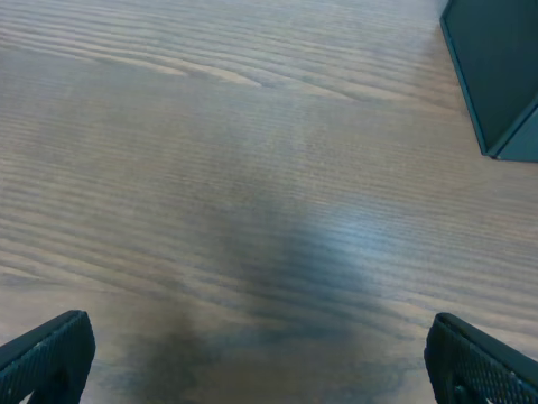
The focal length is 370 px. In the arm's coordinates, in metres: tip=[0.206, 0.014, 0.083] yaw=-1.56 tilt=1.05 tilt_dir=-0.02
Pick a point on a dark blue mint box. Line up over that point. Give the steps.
Dark blue mint box: pixel (529, 45)
Going straight down, the gripper lands at: (242, 383)
Offset right in the image ≈ 0.174 m
Offset up in the image ≈ 0.185 m
Image right, in the arm's axes = (cos(yaw), sin(yaw)) = (cos(-1.56), sin(-1.56)) = (0.011, -1.000)
Image up, in the arm's axes = (-sin(yaw), cos(yaw)) = (1.000, 0.011)
Move = offset right * image right + offset up * image up = 0.174 * (0.011, -1.000) + 0.185 * (1.000, 0.011) = (0.187, -0.172) m
Target = tip + move = (0.206, 0.014) + (0.187, -0.172) = (0.393, -0.158) m
Length of the move = sqrt(0.187^2 + (-0.172)^2) = 0.254 m
Lined up before the move (within 0.02 m)? 0.254 >= 0.02, so no
